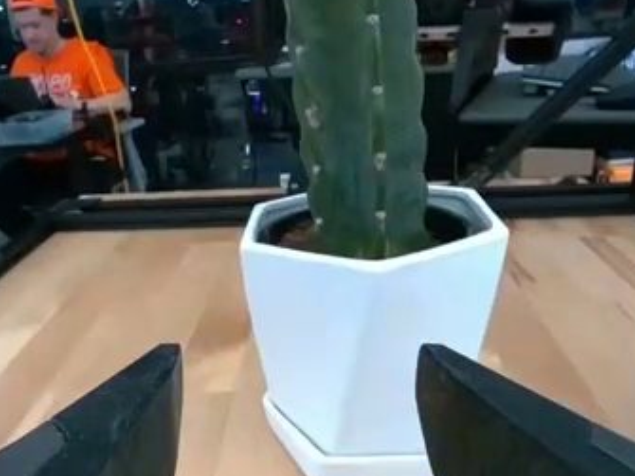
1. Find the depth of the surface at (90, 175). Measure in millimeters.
roughly 2549 mm
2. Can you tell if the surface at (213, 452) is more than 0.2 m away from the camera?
yes
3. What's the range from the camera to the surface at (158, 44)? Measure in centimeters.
roughly 311.2 cm
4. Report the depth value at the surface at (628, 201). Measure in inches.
roughly 30.6 in
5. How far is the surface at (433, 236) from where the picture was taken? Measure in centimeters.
roughly 37.2 cm
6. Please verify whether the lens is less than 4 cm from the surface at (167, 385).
no
